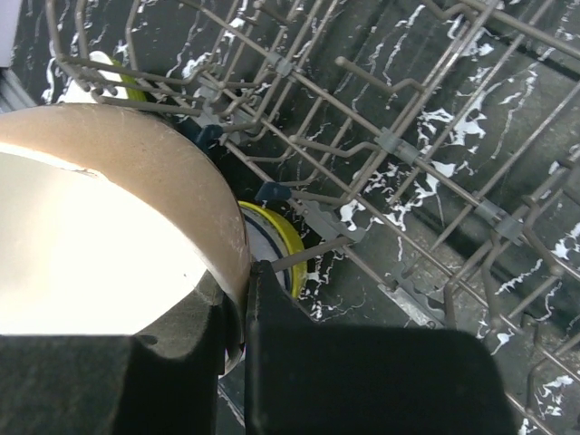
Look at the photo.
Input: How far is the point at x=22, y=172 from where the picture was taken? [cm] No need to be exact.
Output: roughly 14 centimeters
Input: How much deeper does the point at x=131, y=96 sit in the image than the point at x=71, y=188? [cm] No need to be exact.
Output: roughly 22 centimeters
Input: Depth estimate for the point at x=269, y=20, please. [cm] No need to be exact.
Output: roughly 34 centimeters
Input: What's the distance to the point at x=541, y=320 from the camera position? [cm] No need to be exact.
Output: roughly 27 centimeters
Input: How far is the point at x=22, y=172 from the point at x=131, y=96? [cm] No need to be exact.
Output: roughly 27 centimeters
